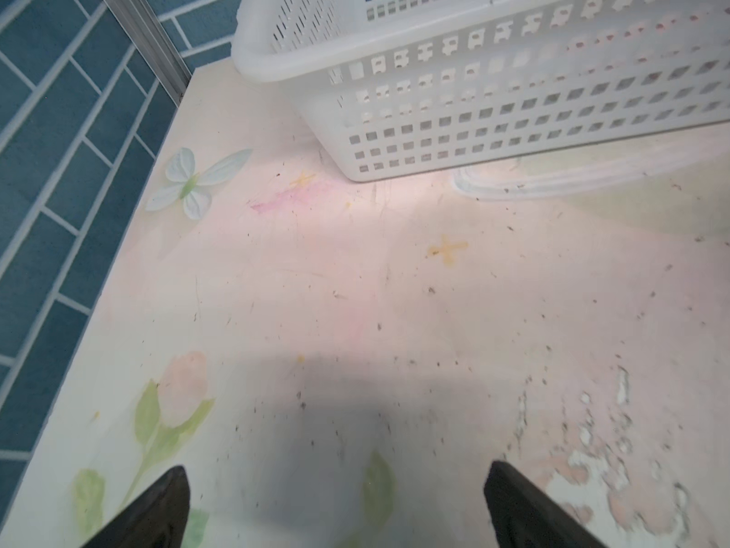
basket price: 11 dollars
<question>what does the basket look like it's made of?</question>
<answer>it looks like it's made of white plastic.</answer>
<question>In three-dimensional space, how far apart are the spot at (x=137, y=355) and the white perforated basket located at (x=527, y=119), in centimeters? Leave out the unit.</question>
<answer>30.0</answer>
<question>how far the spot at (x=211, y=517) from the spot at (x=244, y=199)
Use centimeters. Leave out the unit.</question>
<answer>22.1</answer>
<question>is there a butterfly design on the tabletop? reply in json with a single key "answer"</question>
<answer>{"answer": "yes"}</answer>
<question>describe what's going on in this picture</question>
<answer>a white basket with lots of holes sits at the back of a pale, worn surface decorated with flowers and a butterfly. the surface has stains, specks and peeling patches, and there's a blue brick or tile pattern along the left side. two dark gripper tips poke in at the bottom edge.</answer>
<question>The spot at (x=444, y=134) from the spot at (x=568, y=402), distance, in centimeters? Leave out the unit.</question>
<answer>15.3</answer>
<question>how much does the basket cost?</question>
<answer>11 dollars</answer>
